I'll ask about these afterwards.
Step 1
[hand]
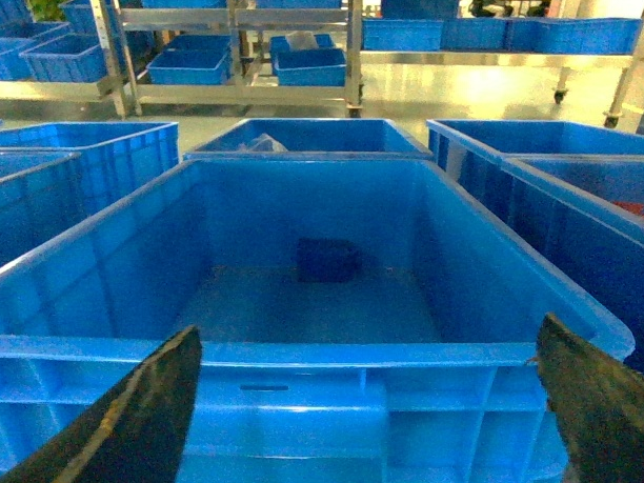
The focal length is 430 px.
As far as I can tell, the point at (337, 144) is 100.7 centimeters from the camera.
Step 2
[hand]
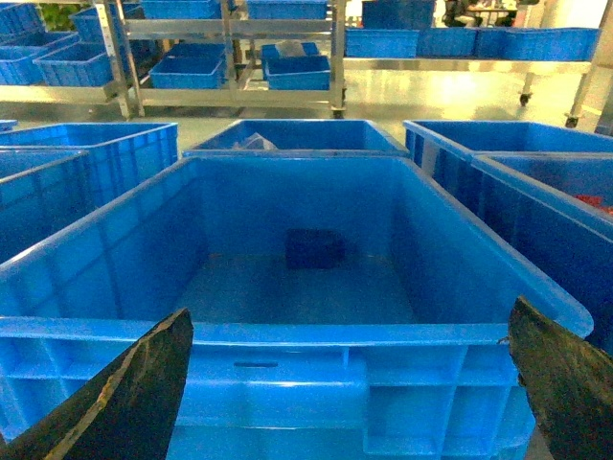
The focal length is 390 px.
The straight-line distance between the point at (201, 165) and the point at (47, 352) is 42.0 centimeters.
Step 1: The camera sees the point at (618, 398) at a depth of 7.5 centimeters.
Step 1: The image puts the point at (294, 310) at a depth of 51.1 centimeters.
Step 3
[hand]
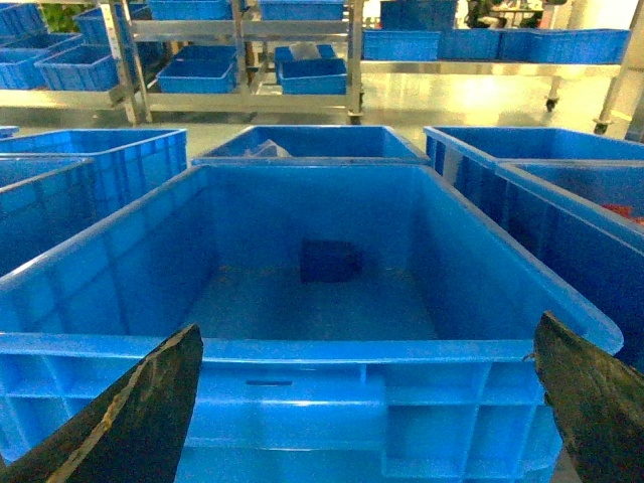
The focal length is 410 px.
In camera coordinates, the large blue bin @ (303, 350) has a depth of 17.3 centimeters.
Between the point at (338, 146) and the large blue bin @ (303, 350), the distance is 87.9 centimeters.
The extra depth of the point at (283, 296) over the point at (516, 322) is 27.6 centimeters.
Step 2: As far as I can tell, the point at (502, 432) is 20.7 centimeters from the camera.
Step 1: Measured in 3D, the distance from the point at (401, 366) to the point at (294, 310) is 35.1 centimeters.
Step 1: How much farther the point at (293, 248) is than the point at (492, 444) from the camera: 40.7 centimeters.
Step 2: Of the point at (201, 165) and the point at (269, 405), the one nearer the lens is the point at (269, 405).
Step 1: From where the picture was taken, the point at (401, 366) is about 16.8 centimeters away.
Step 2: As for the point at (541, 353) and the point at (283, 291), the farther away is the point at (283, 291).
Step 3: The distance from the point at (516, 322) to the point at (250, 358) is 18.1 centimeters.
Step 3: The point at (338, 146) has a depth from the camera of 99.9 centimeters.
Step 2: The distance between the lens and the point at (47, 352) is 17.5 centimeters.
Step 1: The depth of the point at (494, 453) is 19.8 centimeters.
